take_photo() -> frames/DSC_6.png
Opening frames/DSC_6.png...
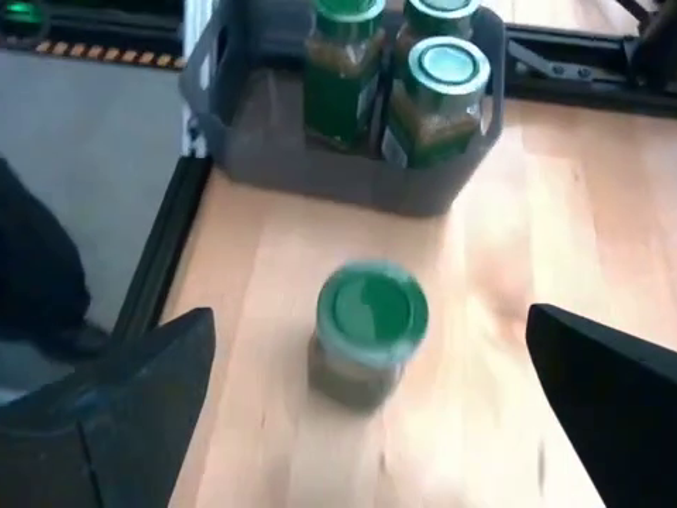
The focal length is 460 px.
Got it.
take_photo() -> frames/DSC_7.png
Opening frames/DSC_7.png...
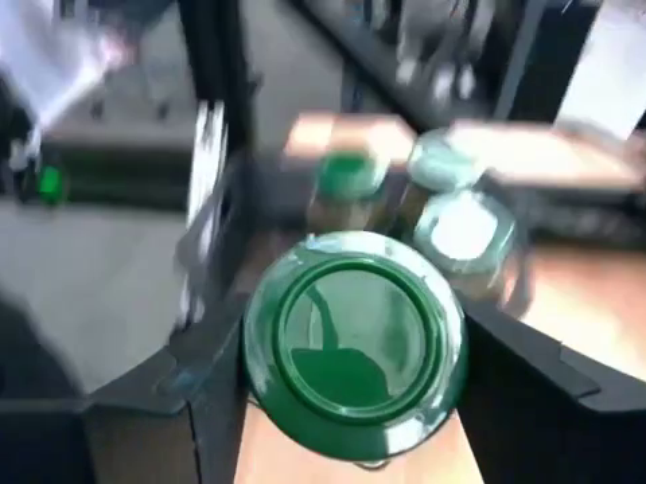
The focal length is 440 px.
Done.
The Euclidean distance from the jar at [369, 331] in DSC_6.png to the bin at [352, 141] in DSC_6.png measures 19.0 centimetres.
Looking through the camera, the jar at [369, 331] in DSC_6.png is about 17.1 centimetres away.
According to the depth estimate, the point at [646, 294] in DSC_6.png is 31.0 centimetres from the camera.
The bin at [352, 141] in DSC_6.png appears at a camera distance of 32.7 centimetres.
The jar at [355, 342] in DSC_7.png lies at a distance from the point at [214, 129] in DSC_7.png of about 27.4 centimetres.
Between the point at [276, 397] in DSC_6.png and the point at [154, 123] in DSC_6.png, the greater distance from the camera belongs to the point at [154, 123] in DSC_6.png.
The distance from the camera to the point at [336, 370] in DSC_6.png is 19.5 centimetres.
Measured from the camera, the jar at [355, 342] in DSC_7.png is 7.9 centimetres away.
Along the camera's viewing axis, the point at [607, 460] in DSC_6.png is 8.4 centimetres out.
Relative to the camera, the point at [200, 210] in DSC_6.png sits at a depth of 32.2 centimetres.
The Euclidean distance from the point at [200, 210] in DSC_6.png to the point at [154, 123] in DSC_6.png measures 10.7 centimetres.
